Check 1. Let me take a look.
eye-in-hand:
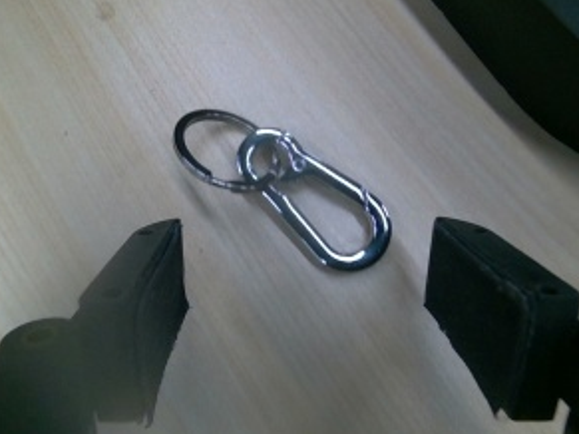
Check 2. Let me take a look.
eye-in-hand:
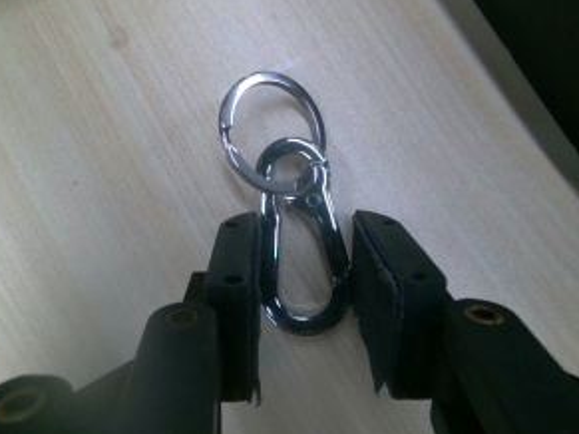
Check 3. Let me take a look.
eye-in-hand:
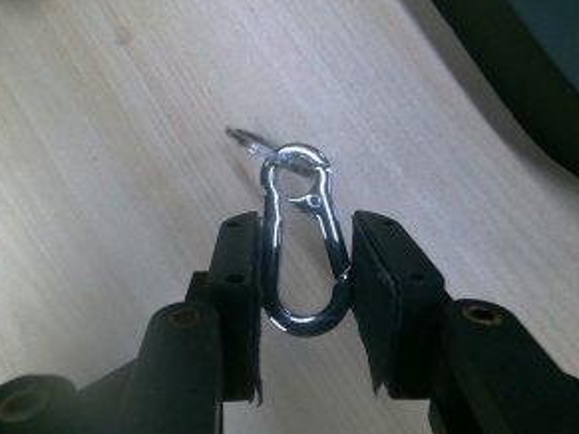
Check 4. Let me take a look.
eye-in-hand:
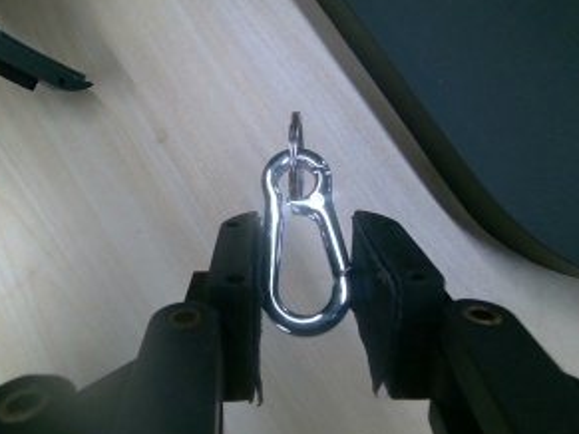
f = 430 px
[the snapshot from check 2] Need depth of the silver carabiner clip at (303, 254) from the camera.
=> Roughly 10.1 cm.
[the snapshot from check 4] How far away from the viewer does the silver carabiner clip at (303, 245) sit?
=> About 17.8 cm from the camera.
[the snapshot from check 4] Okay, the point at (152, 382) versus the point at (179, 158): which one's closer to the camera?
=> The point at (152, 382) is in front.
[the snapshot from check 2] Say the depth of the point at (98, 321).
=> That's 11.1 cm.
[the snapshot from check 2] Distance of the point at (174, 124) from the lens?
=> Around 11.6 cm.
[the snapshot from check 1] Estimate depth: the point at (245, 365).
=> Estimated at 11.6 cm.
